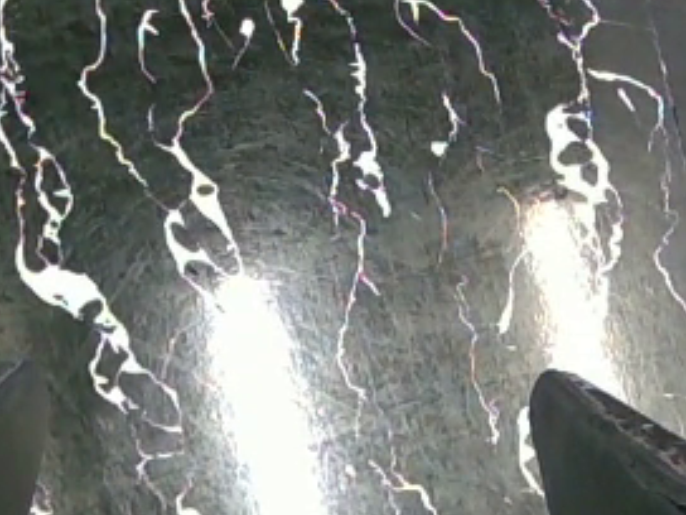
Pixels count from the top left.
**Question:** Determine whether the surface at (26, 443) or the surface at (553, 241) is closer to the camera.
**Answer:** Should be the surface at (26, 443).

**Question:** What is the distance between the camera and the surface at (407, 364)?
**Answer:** 39.3 centimeters.

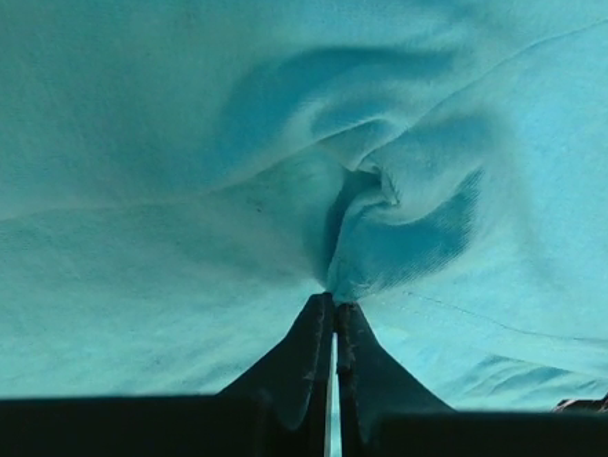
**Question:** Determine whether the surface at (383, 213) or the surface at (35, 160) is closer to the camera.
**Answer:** Should be the surface at (35, 160).

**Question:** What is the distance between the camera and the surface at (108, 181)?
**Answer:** 10.8 centimeters.

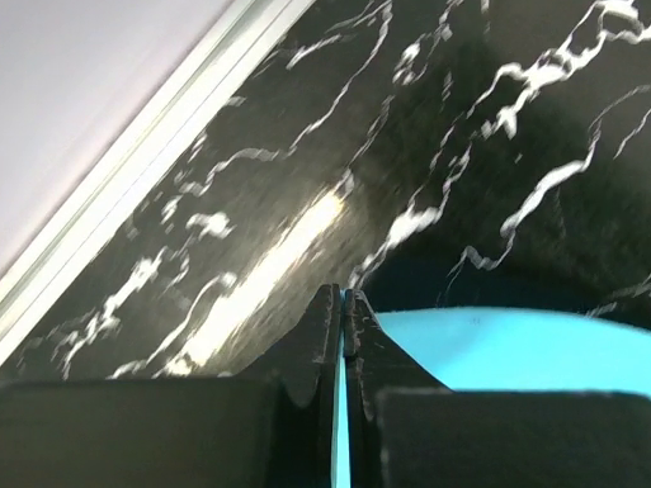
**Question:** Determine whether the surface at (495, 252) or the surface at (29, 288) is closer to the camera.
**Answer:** Should be the surface at (495, 252).

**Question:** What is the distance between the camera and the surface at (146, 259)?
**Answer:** 27.0 centimeters.

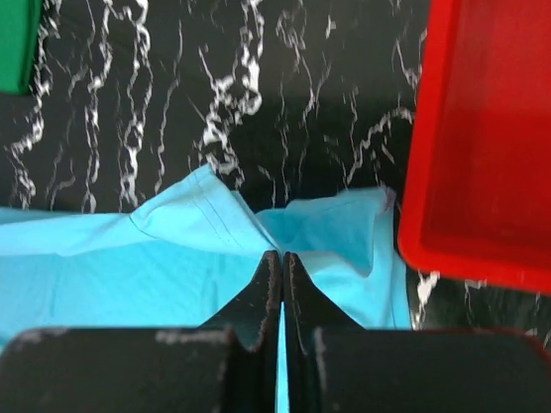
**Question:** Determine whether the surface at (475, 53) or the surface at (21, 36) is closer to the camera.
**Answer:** Should be the surface at (475, 53).

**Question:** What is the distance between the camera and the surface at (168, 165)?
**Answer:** 41.4 centimeters.

